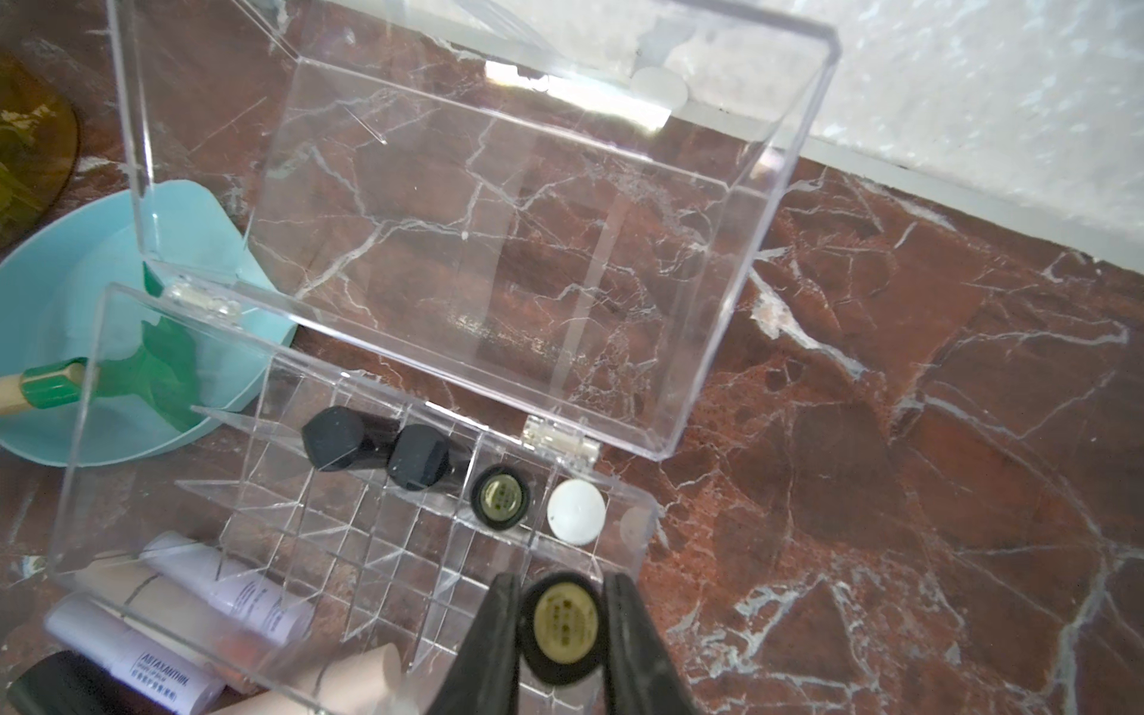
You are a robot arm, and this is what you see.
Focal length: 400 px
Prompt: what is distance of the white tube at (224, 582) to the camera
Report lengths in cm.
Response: 17.9 centimetres

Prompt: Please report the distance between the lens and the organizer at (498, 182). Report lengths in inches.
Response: 9.8 inches

